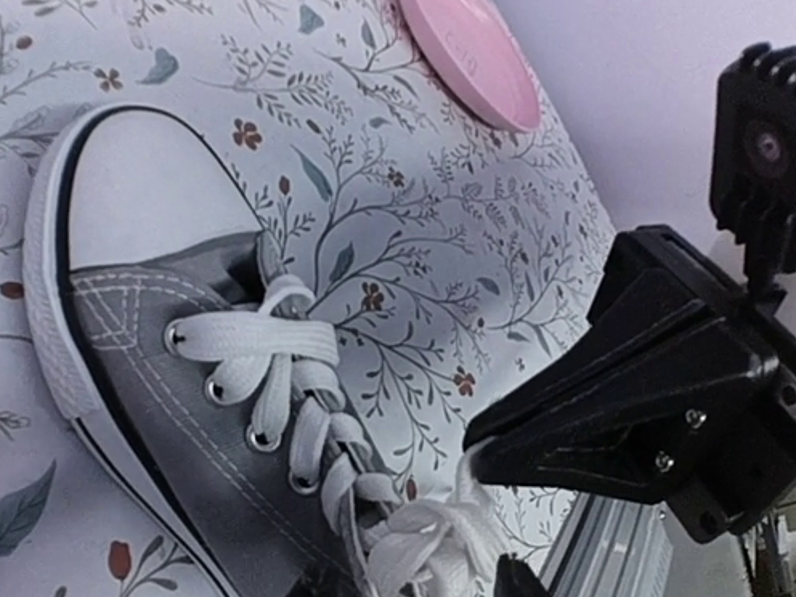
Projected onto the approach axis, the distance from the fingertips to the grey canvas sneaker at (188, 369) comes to 45 mm.
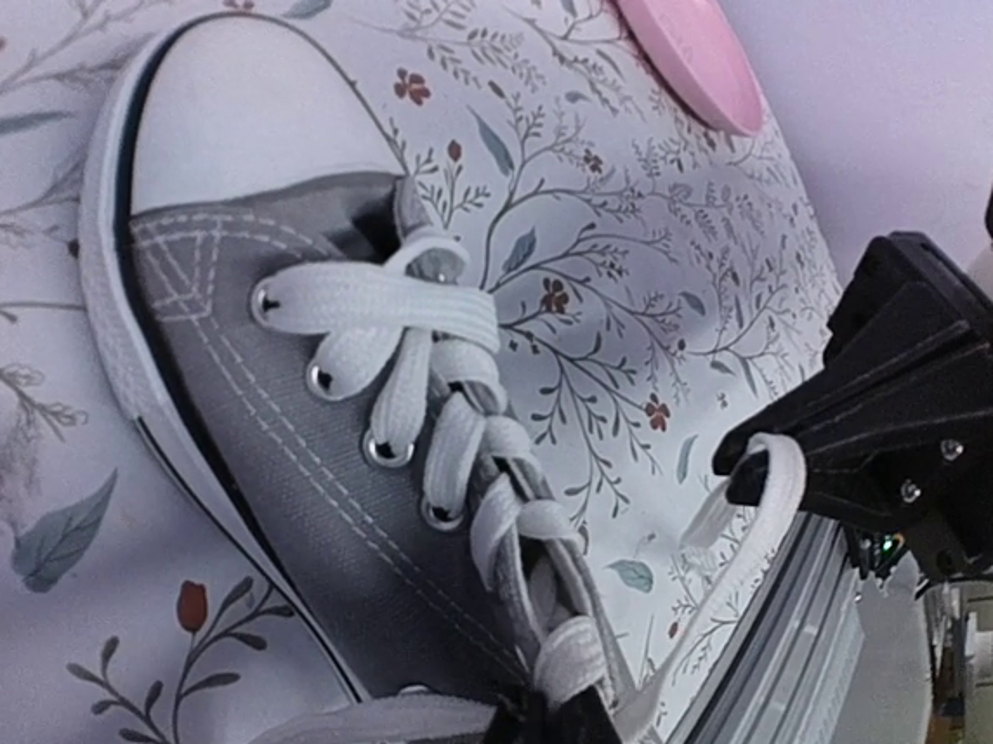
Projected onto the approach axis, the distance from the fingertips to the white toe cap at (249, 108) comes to 49 mm.
